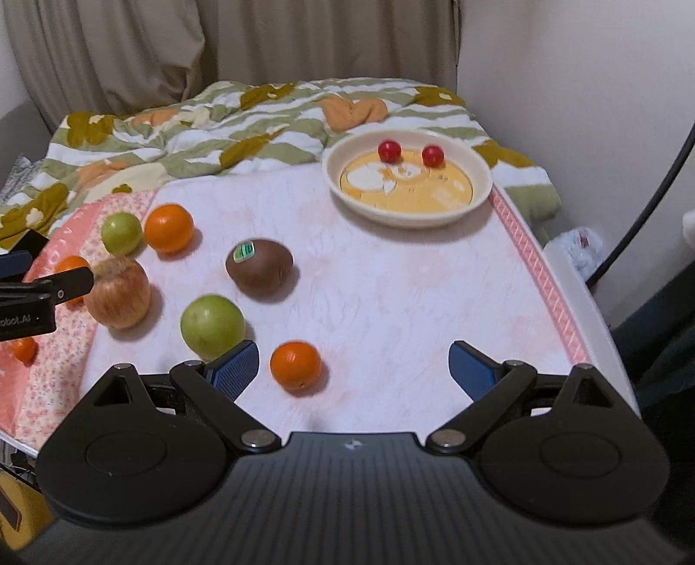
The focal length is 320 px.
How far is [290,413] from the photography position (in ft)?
0.711

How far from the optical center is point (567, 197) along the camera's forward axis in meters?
0.740

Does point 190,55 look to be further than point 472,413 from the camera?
Yes

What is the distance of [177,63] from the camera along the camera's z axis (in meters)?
1.003

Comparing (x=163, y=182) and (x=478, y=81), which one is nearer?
(x=163, y=182)

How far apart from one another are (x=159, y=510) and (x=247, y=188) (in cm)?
40.4

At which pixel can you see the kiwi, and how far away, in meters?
(259,268), 0.263 meters

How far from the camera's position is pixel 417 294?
28.3 centimetres

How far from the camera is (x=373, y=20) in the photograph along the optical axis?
1.108 m

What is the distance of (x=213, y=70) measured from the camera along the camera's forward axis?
116.9cm

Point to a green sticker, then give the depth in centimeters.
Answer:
(244, 251), 26.8 centimeters

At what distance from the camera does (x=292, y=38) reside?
1.146 m

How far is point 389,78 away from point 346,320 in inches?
56.93

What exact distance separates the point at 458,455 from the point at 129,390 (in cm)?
8.1

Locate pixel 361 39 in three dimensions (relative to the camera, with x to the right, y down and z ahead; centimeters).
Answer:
(4.1, -102.5, 118.1)

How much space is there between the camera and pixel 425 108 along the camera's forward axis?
95.2 cm

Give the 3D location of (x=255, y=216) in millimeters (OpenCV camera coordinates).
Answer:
(-111, -62, 359)

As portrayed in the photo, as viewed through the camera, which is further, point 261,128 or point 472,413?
point 261,128

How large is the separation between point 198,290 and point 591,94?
0.888 metres
